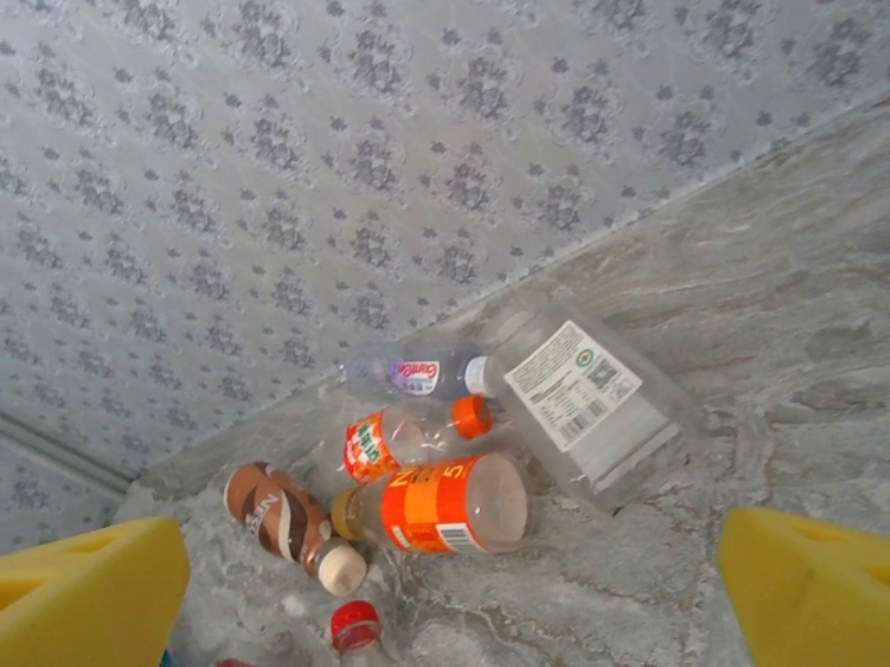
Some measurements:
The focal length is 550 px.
Q1. To set a cup down as far from the brown-labelled bottle seen at <292, 527> as possible, which side of the image should it go on, right or left?
A1. right

Q2. To blur out the brown-labelled bottle seen at <292, 527> for privacy, which half of the image can stay sharp, left or right?
A2. right

